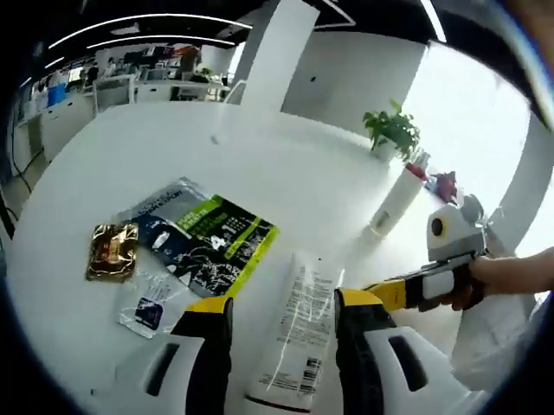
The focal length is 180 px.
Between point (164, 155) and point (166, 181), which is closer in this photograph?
point (166, 181)

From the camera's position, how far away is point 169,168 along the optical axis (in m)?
0.254

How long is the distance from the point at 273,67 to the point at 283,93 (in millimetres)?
511

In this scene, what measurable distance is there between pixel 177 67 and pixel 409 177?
445.4cm

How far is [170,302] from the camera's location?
0.375 feet

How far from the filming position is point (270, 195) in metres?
0.274

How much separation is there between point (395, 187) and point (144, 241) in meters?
0.329

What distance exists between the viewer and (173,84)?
1.549 metres

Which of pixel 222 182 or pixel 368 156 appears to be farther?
pixel 368 156

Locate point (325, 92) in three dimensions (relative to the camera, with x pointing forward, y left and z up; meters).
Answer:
(2.593, -0.753, 1.948)

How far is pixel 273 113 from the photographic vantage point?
3.075 feet

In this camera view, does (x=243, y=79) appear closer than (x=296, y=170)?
No

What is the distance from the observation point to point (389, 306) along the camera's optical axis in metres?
0.115

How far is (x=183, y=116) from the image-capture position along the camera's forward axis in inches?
19.66

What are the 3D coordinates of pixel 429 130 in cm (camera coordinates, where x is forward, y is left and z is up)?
(157.9, -186.0, 95.7)

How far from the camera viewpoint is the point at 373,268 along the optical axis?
21.2 cm

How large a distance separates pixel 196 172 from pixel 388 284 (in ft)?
0.948

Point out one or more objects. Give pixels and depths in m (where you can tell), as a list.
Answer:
- clear sachet (149, 307)
- round white table (286, 164): 0.385 m
- potted plant (394, 134): 0.754 m
- gold sachet (112, 251)
- green-and-black packet (215, 238): 0.179 m
- white tube (294, 334): 0.127 m
